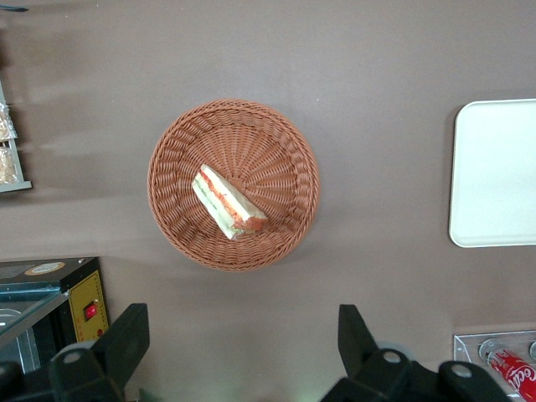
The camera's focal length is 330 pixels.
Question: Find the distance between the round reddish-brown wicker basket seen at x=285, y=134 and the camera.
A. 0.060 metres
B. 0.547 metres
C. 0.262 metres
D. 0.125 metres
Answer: B. 0.547 metres

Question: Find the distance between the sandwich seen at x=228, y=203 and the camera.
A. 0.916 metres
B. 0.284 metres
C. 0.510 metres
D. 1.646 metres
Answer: C. 0.510 metres

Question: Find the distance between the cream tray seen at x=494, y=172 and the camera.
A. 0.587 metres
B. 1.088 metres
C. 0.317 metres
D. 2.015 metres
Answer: A. 0.587 metres

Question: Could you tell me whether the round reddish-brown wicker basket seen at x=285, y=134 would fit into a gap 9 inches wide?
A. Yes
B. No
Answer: B. No

